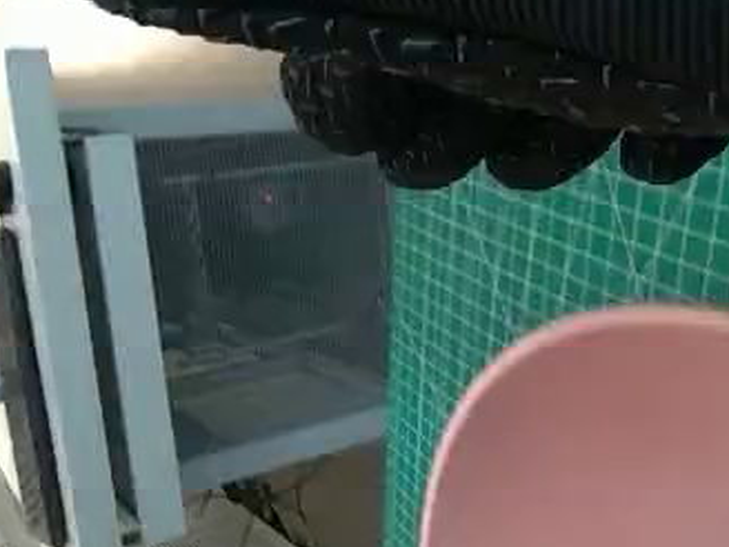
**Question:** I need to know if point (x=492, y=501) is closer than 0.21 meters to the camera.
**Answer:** yes

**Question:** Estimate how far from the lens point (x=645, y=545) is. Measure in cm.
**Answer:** 16.2

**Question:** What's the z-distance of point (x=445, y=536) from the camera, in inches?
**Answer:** 6.6

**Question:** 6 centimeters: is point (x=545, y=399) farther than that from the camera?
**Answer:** yes

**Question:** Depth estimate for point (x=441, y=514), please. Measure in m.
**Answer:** 0.167

